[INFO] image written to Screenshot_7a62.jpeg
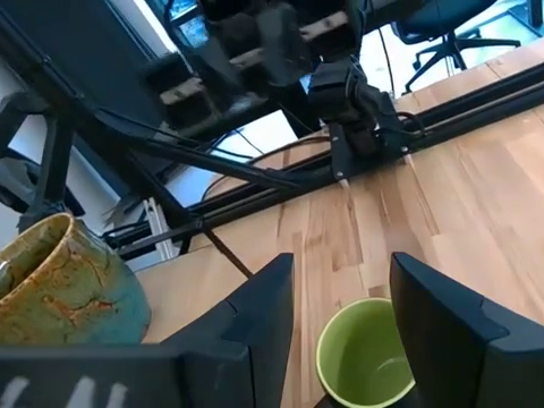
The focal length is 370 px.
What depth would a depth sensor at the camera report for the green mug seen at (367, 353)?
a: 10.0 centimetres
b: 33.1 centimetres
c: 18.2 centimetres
b: 33.1 centimetres
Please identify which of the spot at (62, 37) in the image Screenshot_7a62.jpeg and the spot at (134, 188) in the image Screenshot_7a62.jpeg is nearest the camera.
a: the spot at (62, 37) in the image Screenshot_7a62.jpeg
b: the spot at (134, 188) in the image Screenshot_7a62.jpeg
b: the spot at (134, 188) in the image Screenshot_7a62.jpeg
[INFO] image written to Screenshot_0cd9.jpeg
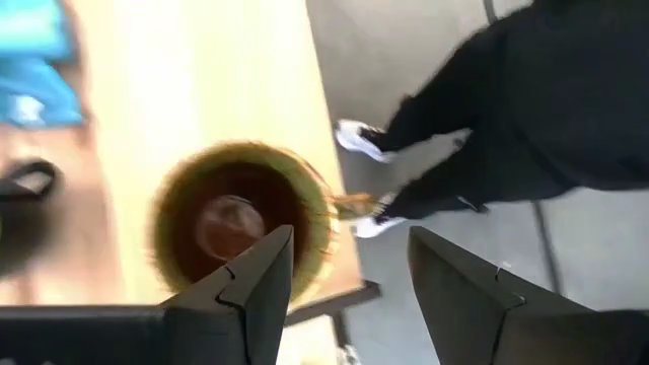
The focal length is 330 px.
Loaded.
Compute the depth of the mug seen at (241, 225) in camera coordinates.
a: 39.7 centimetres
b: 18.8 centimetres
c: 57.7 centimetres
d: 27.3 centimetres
d: 27.3 centimetres
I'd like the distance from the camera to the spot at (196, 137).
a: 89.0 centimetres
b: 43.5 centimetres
b: 43.5 centimetres
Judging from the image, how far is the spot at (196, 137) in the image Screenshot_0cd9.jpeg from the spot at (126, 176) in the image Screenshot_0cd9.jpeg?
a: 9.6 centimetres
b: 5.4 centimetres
a: 9.6 centimetres
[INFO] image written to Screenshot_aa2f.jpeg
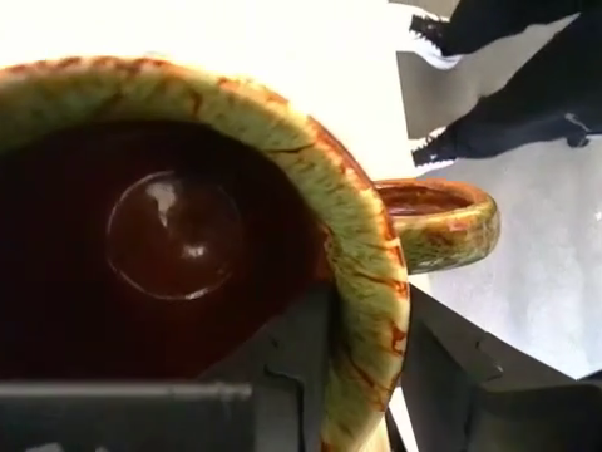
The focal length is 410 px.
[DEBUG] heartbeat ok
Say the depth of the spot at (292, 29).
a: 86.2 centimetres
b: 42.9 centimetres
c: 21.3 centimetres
c: 21.3 centimetres
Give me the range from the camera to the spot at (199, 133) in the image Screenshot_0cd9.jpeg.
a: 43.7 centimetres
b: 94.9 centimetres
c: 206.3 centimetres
a: 43.7 centimetres
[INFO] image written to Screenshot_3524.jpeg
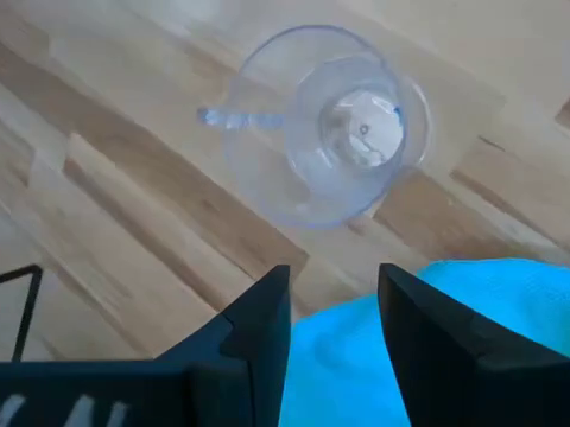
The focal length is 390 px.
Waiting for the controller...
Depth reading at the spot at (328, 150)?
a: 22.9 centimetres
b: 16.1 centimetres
a: 22.9 centimetres
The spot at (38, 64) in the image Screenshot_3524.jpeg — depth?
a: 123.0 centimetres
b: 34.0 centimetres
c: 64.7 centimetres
b: 34.0 centimetres
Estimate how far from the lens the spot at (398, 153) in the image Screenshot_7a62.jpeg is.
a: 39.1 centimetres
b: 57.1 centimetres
b: 57.1 centimetres
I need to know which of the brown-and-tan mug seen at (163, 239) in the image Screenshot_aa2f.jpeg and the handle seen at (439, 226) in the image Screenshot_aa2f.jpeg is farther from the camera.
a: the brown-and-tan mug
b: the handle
a: the brown-and-tan mug
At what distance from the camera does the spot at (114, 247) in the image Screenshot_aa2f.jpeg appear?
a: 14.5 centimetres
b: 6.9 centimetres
a: 14.5 centimetres
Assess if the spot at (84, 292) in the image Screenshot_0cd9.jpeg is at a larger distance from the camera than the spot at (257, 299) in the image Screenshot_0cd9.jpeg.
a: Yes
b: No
a: Yes
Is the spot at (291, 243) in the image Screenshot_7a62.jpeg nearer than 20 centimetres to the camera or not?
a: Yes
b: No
b: No
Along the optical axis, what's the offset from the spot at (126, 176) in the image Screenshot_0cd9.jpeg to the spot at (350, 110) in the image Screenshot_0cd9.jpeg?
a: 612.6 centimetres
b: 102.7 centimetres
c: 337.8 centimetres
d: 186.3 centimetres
b: 102.7 centimetres
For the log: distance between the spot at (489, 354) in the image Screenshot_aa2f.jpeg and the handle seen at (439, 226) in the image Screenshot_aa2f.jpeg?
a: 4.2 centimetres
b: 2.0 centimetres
a: 4.2 centimetres
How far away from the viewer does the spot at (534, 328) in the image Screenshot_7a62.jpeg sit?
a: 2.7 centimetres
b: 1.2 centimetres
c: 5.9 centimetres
c: 5.9 centimetres
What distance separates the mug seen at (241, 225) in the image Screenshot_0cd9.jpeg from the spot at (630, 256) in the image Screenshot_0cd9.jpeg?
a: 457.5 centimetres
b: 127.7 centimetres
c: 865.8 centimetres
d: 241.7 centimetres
d: 241.7 centimetres
